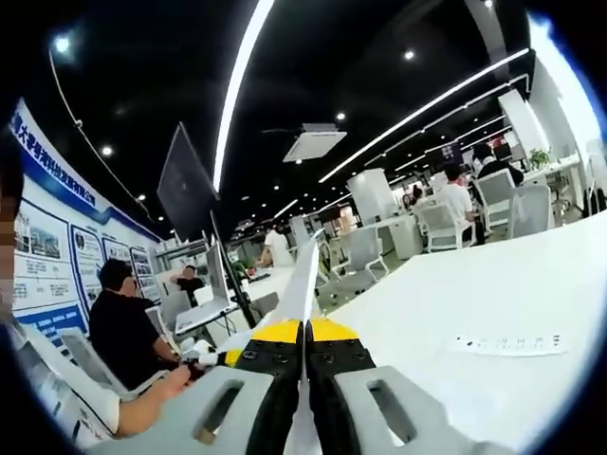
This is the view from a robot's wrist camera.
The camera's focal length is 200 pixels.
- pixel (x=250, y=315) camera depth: 841mm
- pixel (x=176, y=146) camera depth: 628mm
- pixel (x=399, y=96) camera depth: 2733mm
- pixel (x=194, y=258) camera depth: 4491mm
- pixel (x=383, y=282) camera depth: 790mm
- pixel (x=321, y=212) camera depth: 5126mm
